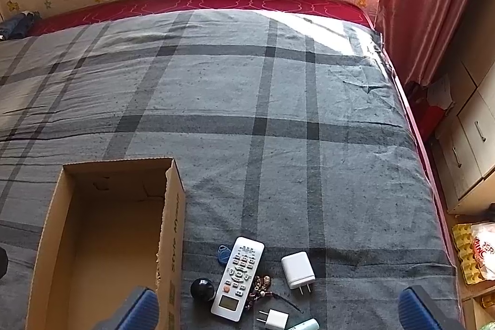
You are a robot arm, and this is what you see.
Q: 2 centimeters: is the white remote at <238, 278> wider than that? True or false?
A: True.
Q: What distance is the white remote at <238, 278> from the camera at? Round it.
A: 44 centimeters.
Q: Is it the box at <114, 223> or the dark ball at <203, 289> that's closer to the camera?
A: The dark ball.
